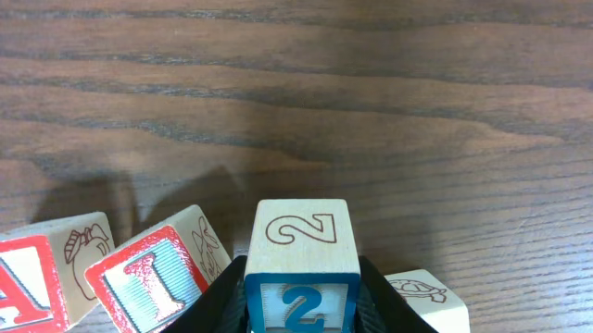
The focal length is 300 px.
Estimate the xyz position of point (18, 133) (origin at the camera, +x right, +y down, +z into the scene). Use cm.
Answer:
(-10.4, -1.2, 11.1)

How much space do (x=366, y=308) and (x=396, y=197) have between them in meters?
0.060

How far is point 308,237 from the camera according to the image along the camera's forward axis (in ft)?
0.283

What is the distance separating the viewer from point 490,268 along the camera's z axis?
129mm

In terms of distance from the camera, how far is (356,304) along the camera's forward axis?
82 millimetres

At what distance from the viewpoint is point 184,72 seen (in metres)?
0.114

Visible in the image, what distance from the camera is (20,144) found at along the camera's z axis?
0.111 m

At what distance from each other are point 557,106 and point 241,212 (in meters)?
0.140

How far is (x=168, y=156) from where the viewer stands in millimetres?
115

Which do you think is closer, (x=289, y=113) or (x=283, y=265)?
(x=283, y=265)

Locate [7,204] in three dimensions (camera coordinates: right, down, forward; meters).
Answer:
(-0.109, 0.014, 0.112)

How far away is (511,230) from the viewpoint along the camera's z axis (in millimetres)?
128

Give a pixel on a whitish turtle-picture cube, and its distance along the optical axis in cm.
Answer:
[429,296], 10.3 cm

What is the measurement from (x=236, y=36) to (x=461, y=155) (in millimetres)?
103

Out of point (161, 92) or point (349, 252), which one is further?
point (161, 92)

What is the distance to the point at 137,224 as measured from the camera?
0.116 m

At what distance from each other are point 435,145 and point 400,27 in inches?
1.95

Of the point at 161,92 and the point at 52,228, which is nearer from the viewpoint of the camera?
the point at 52,228
